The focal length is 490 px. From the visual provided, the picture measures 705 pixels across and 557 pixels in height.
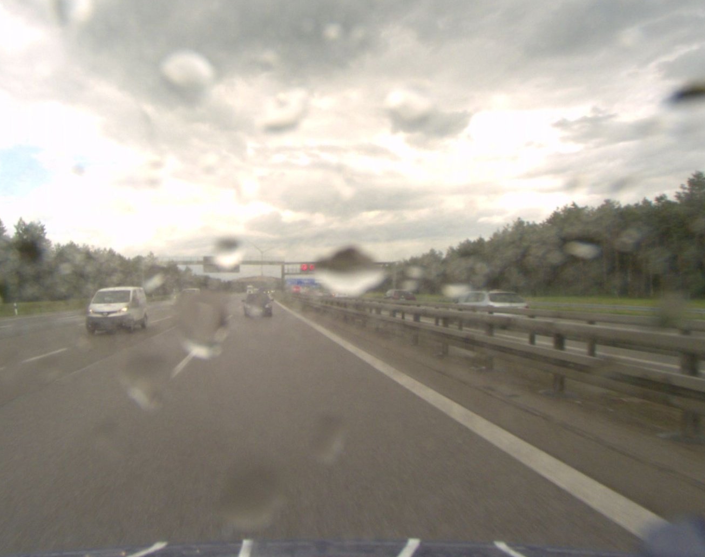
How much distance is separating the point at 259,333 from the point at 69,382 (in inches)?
381

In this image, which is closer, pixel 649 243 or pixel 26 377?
pixel 26 377

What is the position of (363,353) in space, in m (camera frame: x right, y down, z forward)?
(0.06, 1.92, 12.67)

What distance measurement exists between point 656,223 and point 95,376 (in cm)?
7125

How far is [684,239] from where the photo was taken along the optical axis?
74.1 m

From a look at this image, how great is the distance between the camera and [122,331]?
16851 mm

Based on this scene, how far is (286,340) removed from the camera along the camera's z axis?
50.2 feet

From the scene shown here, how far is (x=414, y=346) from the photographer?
13114mm

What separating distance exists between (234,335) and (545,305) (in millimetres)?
10313

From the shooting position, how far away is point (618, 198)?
75.1 m

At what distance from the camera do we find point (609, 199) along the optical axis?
75690 millimetres

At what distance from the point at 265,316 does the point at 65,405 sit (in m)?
22.8

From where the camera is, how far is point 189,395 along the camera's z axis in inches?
293

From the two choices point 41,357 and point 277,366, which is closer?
point 277,366

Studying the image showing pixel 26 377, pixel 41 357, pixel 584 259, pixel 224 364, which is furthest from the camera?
pixel 584 259

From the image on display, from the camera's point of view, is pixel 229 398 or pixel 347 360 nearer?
pixel 229 398

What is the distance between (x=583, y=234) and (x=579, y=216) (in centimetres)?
615

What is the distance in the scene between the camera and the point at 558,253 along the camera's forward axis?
85.4m

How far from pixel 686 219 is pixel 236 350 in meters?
63.2

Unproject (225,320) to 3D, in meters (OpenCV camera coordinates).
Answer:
(-6.88, 2.23, 24.66)

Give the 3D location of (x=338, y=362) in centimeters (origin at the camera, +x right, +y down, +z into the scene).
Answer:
(-47, 190, 1108)

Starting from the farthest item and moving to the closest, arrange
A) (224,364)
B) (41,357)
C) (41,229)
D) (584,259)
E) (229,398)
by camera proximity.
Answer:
(584,259) > (41,229) > (41,357) > (224,364) > (229,398)

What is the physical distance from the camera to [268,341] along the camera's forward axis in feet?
49.5
